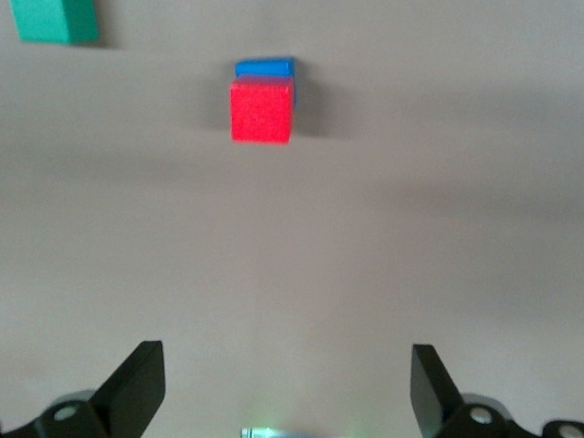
What's the planar correction from the current tool axis to the red block? Answer in metres. A rough figure will do. Number only. Use signs: + is right and up. -> -0.04, +0.12
Need depth of the red block from the camera. Answer in metres. A rough figure will do. Number only. -> 0.35
